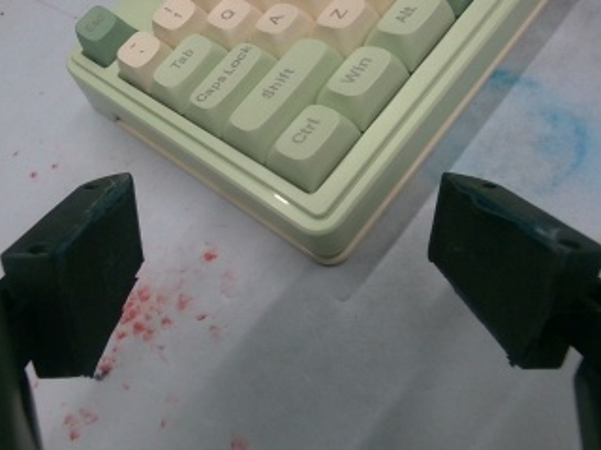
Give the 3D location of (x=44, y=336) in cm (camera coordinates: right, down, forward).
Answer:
(-4.6, 2.0, 6.9)

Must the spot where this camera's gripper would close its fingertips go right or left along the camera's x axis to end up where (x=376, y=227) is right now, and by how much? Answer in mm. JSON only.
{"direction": "right", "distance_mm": 27}

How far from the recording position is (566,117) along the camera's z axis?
0.125 metres

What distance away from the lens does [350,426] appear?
105mm

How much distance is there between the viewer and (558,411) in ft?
0.315

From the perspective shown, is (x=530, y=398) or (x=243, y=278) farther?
(x=243, y=278)

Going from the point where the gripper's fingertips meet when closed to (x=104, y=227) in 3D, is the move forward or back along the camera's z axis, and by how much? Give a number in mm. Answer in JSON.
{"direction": "back", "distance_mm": 26}

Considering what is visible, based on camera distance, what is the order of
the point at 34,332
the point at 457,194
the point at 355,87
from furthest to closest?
the point at 355,87, the point at 457,194, the point at 34,332

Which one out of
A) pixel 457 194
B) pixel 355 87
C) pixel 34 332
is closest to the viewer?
pixel 34 332

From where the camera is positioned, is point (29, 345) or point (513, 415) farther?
point (513, 415)

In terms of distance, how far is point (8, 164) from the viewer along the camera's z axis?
190mm

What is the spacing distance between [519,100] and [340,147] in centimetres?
6.2

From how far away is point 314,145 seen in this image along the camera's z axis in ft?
0.358

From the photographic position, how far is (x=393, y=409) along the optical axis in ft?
0.342

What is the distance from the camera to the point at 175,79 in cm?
13.2

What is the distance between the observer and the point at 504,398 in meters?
0.100

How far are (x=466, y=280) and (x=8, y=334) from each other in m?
0.087

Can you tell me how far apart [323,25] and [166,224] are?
0.284 ft

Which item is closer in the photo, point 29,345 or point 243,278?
point 29,345

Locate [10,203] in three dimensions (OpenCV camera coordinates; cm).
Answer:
(-13.4, -1.0, 17.7)

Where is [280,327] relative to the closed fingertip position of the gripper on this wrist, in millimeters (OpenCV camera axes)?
(-1, 35, 13)

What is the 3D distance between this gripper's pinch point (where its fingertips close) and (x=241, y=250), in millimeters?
34

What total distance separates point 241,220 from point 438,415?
0.082 meters

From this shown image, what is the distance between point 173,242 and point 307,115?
67mm

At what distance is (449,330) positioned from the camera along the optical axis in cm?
10.9

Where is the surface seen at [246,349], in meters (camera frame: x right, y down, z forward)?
(-0.016, 0.037, 0.120)

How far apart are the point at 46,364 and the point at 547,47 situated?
0.164 metres
